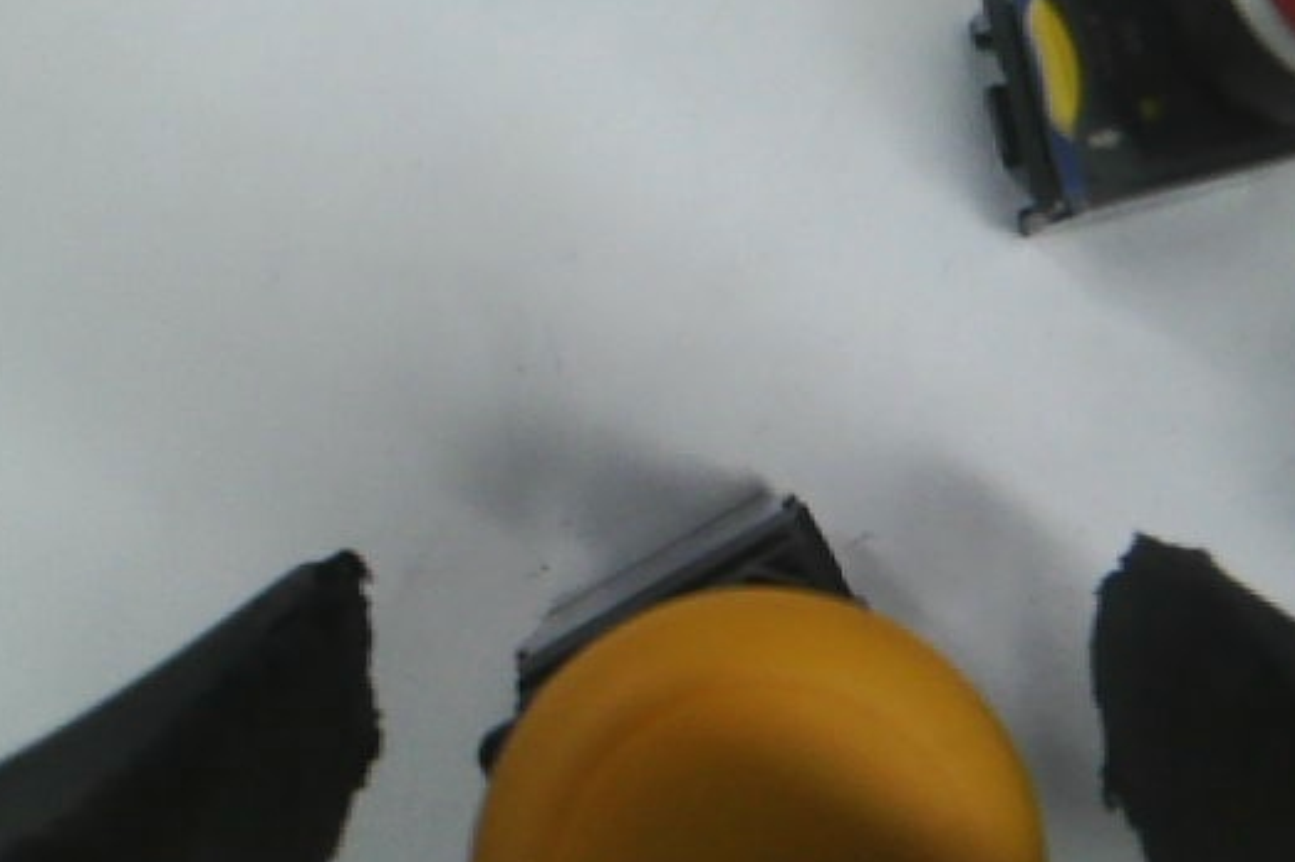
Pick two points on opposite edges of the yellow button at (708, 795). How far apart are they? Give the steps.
Actual span: about 3.6 cm
Opposite edges: (486, 795), (1036, 795)
Apparent span = 1036 - 486 = 550 px
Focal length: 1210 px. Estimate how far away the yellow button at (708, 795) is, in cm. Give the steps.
Depth = focal length * actual span / apparent span = 1210 * 3.6 / 550 = 7.9 cm
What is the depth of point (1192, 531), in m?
0.158
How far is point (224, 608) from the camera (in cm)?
14.9
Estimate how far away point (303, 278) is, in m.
0.151
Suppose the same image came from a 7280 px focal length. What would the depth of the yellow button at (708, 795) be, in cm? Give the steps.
Depth = focal length * actual span / apparent span = 7280 * 3.6 / 550 = 47.7 cm
